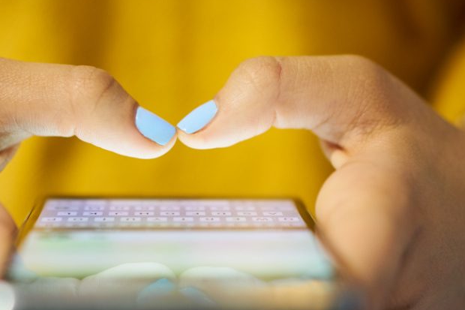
**Compared with the smartphone, is pixel x=46, y=31 closer to the camera? True or false?**
False.

**distance the smartphone at x=171, y=262 and pixel x=46, y=31
Give it in cm.**
9

**Which one is farther, camera-wise: pixel x=193, y=16 or pixel x=256, y=295?**
pixel x=193, y=16

**Estimate the real-world distance between pixel x=256, y=295 and pixel x=193, y=16. Give it in cm.**
12

**Along the viewing direction, how far away is pixel x=455, y=187? Give it in cm.**
23

